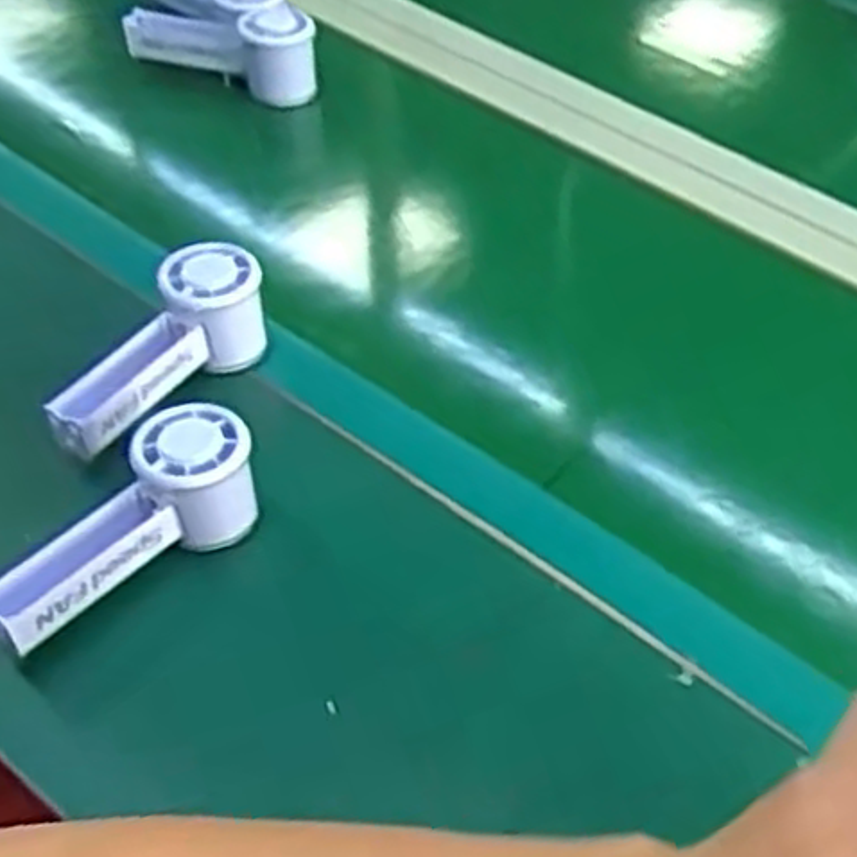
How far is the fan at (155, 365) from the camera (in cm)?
67.8
